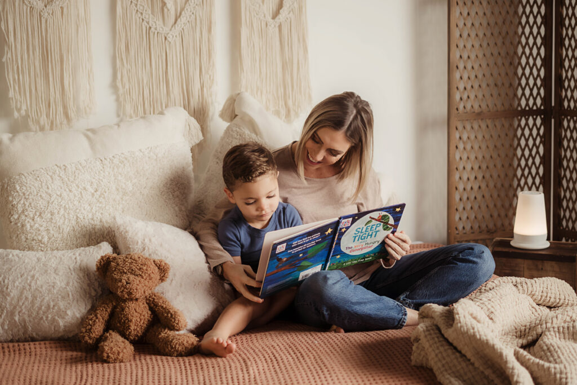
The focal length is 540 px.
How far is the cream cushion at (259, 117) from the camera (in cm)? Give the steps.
Opposite edges: (228, 97), (297, 139)
Physical size ≈ 28.7 cm
Size in pixels = √((297 − 228)² + (139 − 97)²) = 81 px
Depth = focal length × physical size ÷ size in pixels = 540 × 28.7 ÷ 81 = 191.3 cm
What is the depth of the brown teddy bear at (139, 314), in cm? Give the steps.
Opposite edges: (80, 338), (198, 339)
Physical size ≈ 30.4 cm
Size in pixels = √((198 − 80)² + (339 − 338)²) = 118 px
Depth = focal length × physical size ÷ size in pixels = 540 × 30.4 ÷ 118 = 139.1 cm
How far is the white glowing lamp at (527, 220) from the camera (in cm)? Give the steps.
Opposite edges: (530, 191), (530, 249)
Physical size ≈ 22.8 cm
Size in pixels = 249 − 191 = 58 px
Depth = focal length × physical size ÷ size in pixels = 540 × 22.8 ÷ 58 = 212.3 cm
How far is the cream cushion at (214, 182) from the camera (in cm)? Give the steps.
Opposite edges: (262, 140), (192, 222)
Physical size ≈ 36.8 cm
Size in pixels = √((262 − 192)² + (222 − 140)²) = 108 px
Depth = focal length × physical size ÷ size in pixels = 540 × 36.8 ÷ 108 = 184.0 cm
